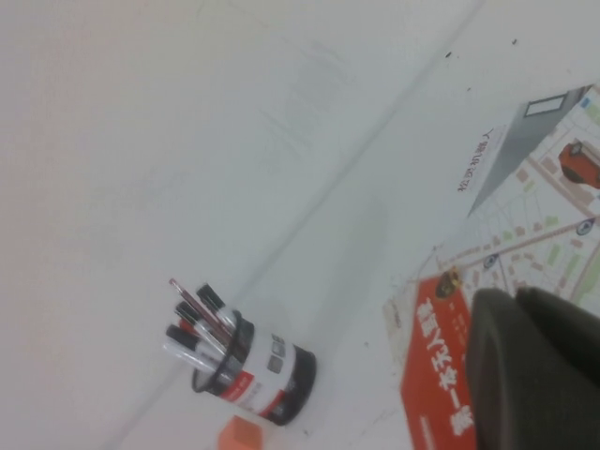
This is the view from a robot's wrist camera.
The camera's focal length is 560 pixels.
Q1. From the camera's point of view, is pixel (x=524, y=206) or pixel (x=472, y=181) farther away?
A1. pixel (x=472, y=181)

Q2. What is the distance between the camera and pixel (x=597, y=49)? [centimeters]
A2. 46.8

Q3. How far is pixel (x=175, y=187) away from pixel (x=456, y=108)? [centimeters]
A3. 42.7

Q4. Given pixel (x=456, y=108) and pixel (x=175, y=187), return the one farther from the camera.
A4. pixel (x=175, y=187)

